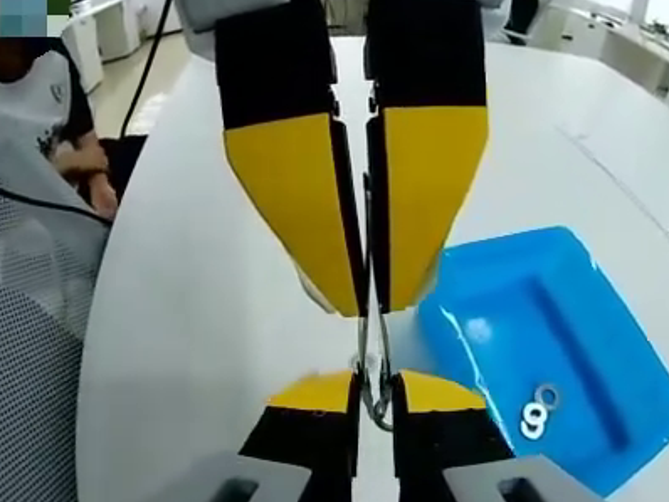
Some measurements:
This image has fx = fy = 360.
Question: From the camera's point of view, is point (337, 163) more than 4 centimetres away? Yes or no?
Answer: Yes

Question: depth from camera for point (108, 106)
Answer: Roughly 228.3 centimetres from the viewpoint.

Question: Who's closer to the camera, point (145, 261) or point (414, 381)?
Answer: I'd say point (414, 381).

